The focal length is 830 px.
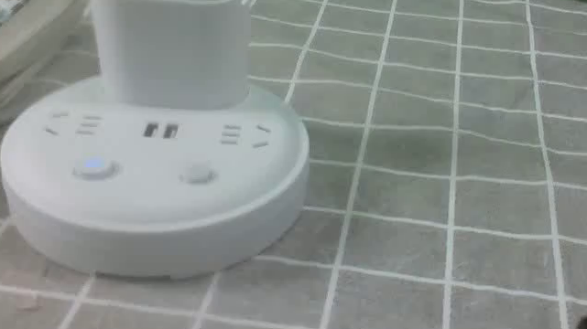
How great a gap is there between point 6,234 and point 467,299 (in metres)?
0.199

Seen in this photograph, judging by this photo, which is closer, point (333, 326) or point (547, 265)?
point (333, 326)

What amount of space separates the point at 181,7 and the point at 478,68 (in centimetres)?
21.9

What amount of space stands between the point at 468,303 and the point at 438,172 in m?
0.094

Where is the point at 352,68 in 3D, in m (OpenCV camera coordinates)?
(0.036, -0.060, 0.512)

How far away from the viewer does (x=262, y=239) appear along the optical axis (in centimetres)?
36.4

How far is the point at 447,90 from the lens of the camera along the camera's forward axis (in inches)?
19.38

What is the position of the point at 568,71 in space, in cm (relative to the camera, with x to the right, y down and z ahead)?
(17.6, -6.0, 51.9)

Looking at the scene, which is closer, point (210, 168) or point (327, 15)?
point (210, 168)

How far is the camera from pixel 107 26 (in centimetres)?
38.5

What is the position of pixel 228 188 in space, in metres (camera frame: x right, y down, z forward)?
(-0.027, 0.010, 0.356)

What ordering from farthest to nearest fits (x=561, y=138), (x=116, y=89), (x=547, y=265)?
(x=561, y=138)
(x=116, y=89)
(x=547, y=265)

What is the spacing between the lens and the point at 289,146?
0.386 metres

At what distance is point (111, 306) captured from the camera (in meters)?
0.340

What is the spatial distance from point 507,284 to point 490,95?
6.52 inches

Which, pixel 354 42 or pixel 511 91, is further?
pixel 354 42

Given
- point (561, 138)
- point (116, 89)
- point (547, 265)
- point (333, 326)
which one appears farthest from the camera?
point (561, 138)

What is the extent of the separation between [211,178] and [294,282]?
0.057 meters

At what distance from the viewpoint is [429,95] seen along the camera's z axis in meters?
0.487

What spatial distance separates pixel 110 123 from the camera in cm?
39.3

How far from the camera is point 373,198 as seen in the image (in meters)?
0.403

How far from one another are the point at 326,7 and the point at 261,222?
26.4cm

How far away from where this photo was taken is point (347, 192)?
40.7 centimetres
